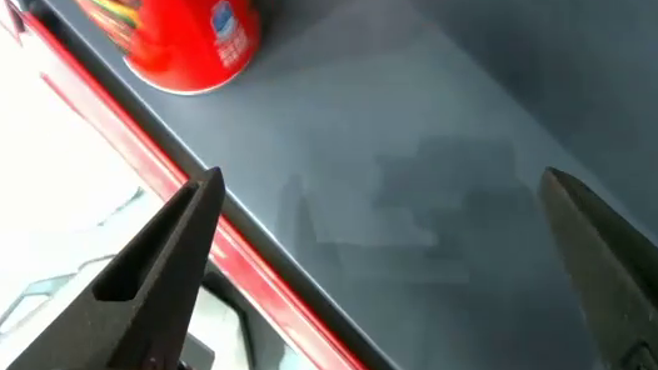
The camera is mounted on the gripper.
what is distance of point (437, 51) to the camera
As far as I can tell, point (437, 51) is 8.3 inches from the camera.
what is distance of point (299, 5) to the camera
As far as I can tell, point (299, 5) is 8.3 inches from the camera.
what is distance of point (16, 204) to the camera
As far as I can tell, point (16, 204) is 43.8 inches from the camera.
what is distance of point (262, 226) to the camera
As far as I can tell, point (262, 226) is 7.4 inches from the camera.
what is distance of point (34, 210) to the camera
As far as I can tell, point (34, 210) is 43.4 inches from the camera.
